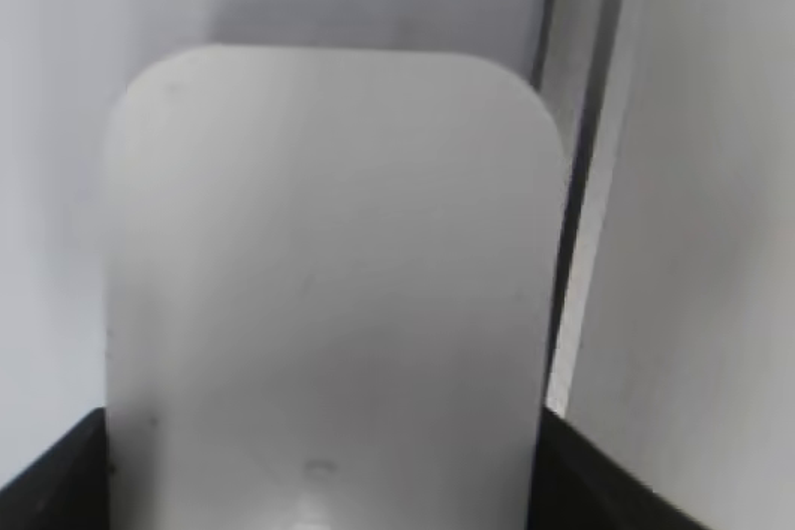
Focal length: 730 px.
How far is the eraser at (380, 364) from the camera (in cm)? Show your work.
Real size ≈ 6.2 cm
Edge pixels: (108, 364), (544, 364)
Size in pixels = 544 - 108 = 436 px
Depth = focal length · real size / size in pixels = 730 · 6.2 / 436 = 10.4 cm
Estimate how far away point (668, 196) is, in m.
0.15
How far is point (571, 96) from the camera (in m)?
0.14
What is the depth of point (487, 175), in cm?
10.1
